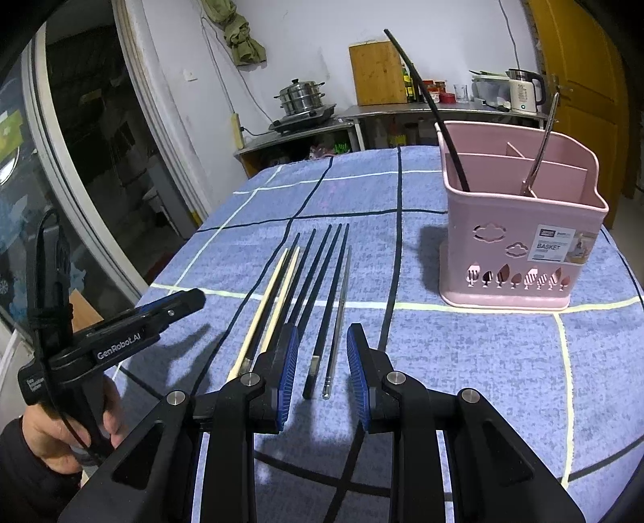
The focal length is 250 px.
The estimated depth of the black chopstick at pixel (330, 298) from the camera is 25 cm.
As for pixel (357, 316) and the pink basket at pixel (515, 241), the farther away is pixel (357, 316).
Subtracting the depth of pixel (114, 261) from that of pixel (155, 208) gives 136 cm.
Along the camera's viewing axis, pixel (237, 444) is 5 cm out.
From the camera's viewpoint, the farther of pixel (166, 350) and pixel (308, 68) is pixel (308, 68).
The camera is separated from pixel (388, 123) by 126 cm.
